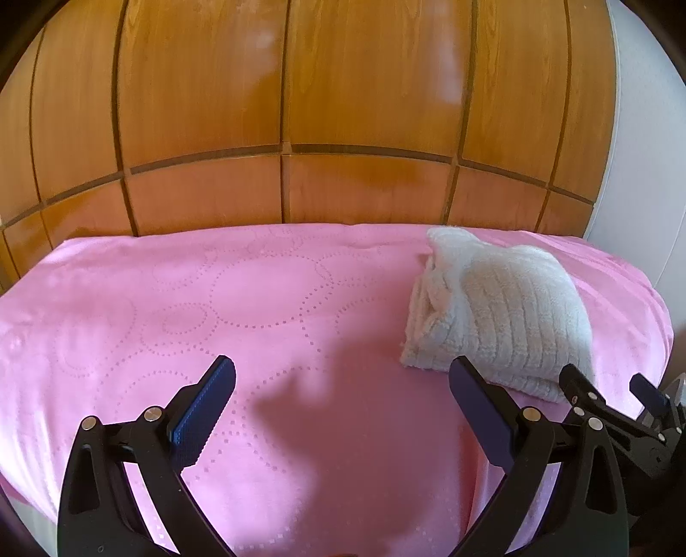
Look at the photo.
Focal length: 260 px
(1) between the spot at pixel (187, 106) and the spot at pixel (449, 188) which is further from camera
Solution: It would be the spot at pixel (449, 188).
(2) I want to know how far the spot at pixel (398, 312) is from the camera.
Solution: Approximately 30.2cm.
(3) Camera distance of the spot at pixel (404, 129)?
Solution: Its depth is about 46.7cm.
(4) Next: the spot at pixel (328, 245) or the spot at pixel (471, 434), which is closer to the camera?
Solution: Closer: the spot at pixel (471, 434)
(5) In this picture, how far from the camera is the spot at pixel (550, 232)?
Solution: Roughly 67.0cm from the viewpoint.
